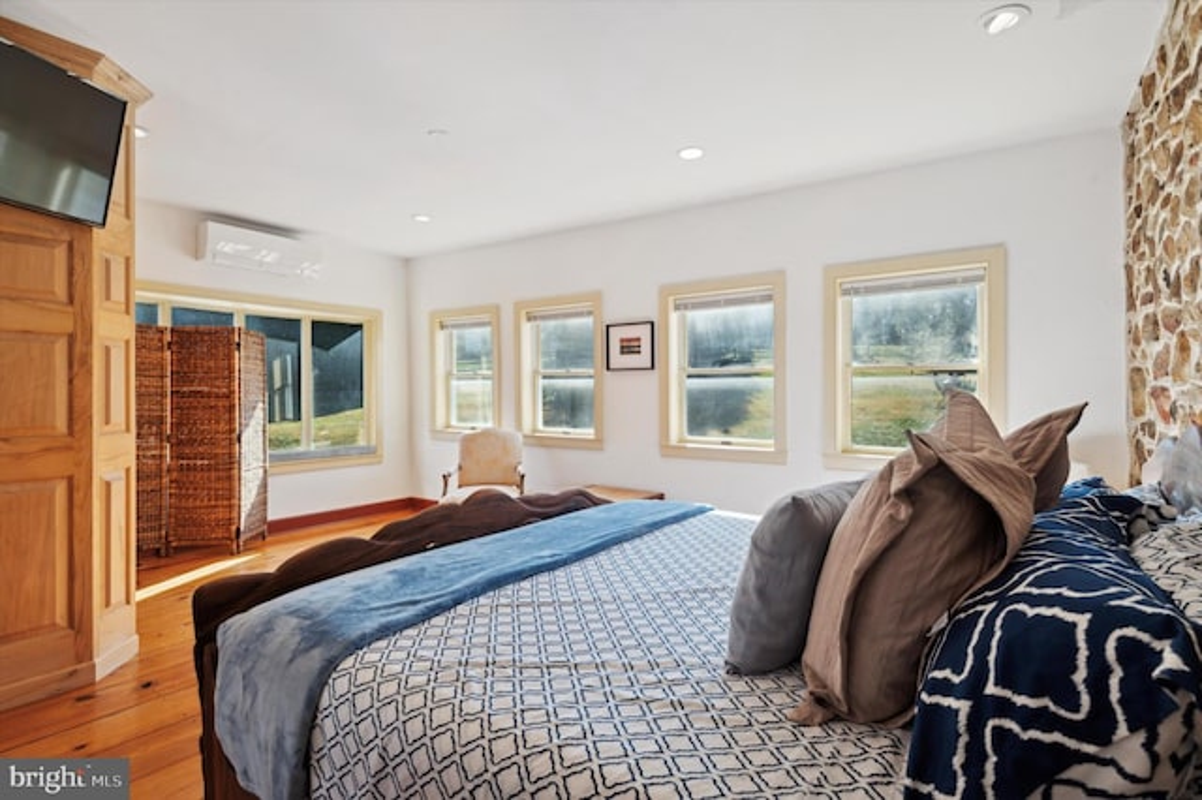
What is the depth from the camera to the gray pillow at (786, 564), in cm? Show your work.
Edges: (819, 486), (750, 675)
Actual size parallel to the image plane ≈ 40.4 cm
Size in the image = √((819 − 750)² + (675 − 486)²) = 201 px
Focal length ≈ 610 px
Depth = focal length × actual size ÷ size in the image = 610 × 40.4 ÷ 201 = 122.6 cm
